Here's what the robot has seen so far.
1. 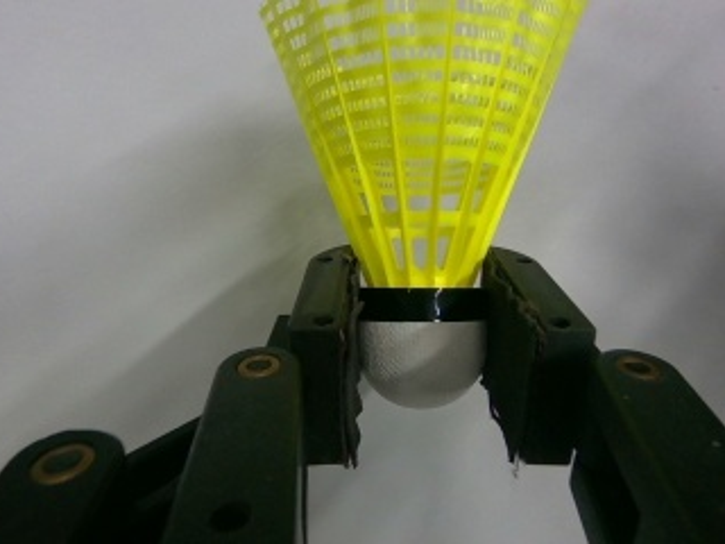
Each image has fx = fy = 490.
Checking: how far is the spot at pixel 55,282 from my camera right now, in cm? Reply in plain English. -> The spot at pixel 55,282 appears at a camera distance of 12.6cm.
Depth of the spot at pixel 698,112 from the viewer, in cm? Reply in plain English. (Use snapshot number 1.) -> The distance from the camera to the spot at pixel 698,112 is 19.1cm.
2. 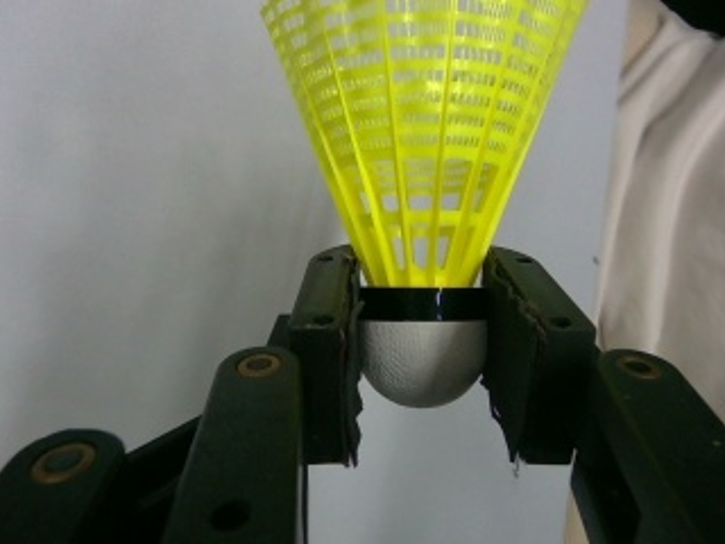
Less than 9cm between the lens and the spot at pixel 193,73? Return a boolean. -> False
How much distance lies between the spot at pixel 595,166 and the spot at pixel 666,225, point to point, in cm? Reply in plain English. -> The 3D distance between the spot at pixel 595,166 and the spot at pixel 666,225 comes to 6.3cm.
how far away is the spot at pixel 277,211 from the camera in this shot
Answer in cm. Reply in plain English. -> Along the camera's viewing axis, the spot at pixel 277,211 is 18.8cm out.
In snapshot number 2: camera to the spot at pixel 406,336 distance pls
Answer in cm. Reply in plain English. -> The estimated depth of the spot at pixel 406,336 from the camera is 8.2cm.
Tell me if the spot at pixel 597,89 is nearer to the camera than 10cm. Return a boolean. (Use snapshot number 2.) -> False
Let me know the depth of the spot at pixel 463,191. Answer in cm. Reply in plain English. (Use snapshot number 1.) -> The distance between the camera and the spot at pixel 463,191 comes out to 7.7cm.
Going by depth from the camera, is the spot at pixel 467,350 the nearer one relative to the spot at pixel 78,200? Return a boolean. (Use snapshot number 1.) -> True
